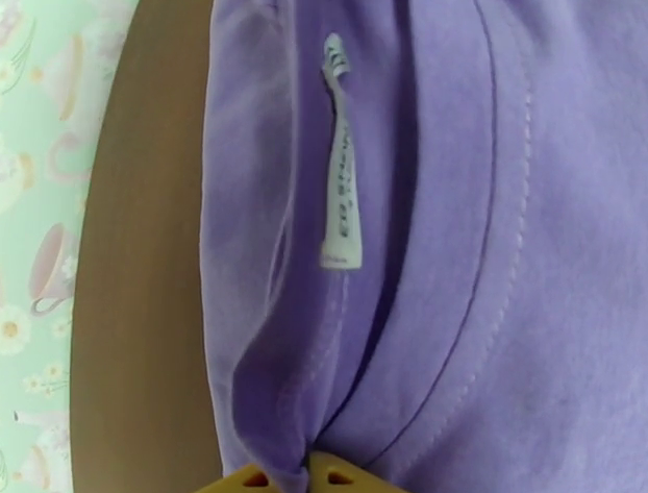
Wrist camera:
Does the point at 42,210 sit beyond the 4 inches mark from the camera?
Yes
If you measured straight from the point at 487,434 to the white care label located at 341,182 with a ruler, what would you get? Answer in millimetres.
62 millimetres
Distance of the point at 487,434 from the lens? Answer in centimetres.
8.4 centimetres
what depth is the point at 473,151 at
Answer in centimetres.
8.9 centimetres
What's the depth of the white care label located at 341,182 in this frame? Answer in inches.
3.4 inches
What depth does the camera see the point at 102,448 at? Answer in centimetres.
24.2 centimetres
